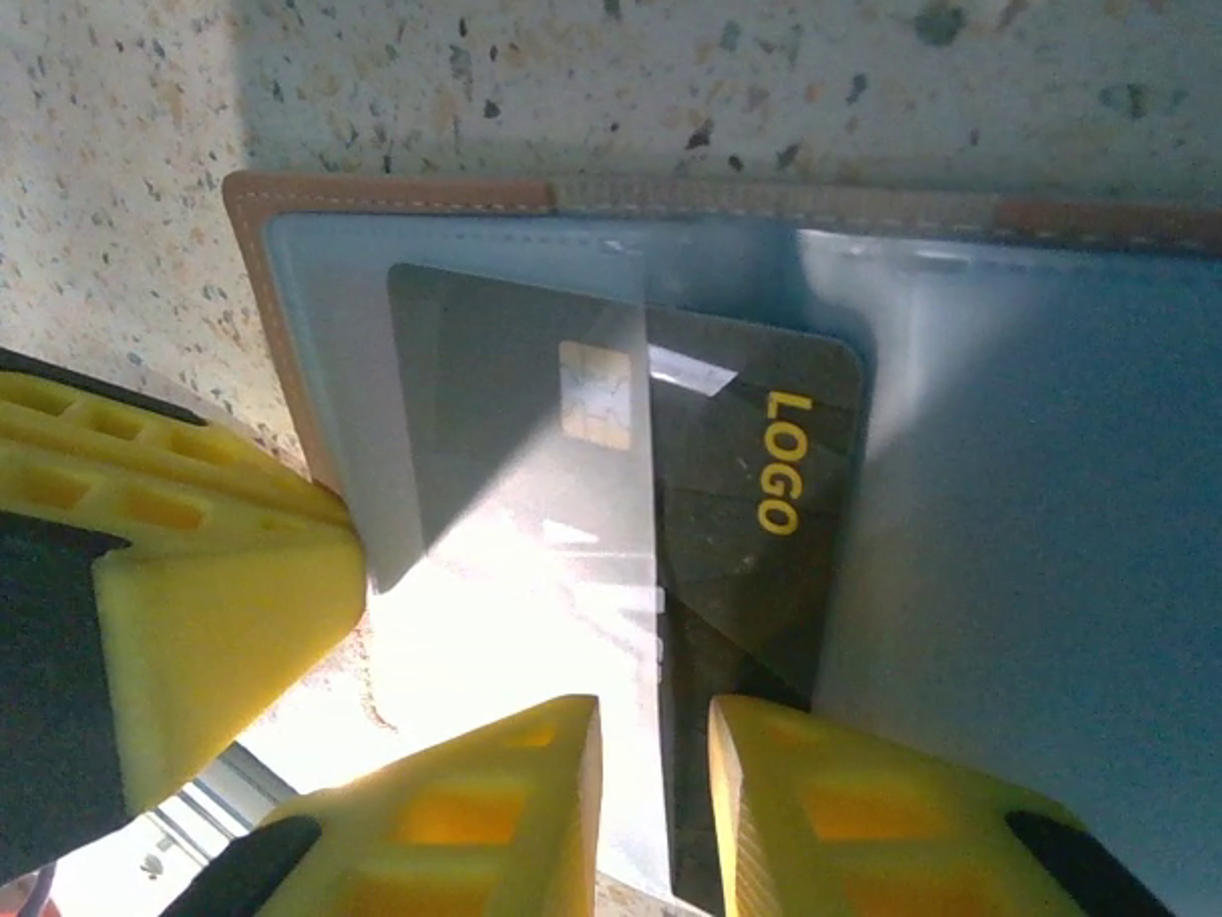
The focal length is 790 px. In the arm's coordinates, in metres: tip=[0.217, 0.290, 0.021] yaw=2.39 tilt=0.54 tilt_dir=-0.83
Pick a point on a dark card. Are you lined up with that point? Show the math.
Dark card: at (744, 497)
Where the gripper would land: (693, 690)
Gap right in the image ~ 0.005 m
Gap up in the image ~ 0.030 m
Image right, in the arm's axes = (cos(yaw), sin(yaw)) = (cos(2.39), sin(2.39)) = (-0.731, 0.683)
Image up, in the arm's axes = (-sin(yaw), cos(yaw)) = (-0.683, -0.731)
Move = gap right * image right + gap up * image up = 0.005 * (-0.731, 0.683) + 0.030 * (-0.683, -0.731) = (-0.024, -0.019) m
Goal = tip + move = (0.217, 0.290) + (-0.024, -0.019) = (0.193, 0.271) m
Distance to move = sqrt((-0.024)**2 + (-0.019)**2) = 0.031 m
Lined up (within 0.02 m)? 0.031 >= 0.02, so no
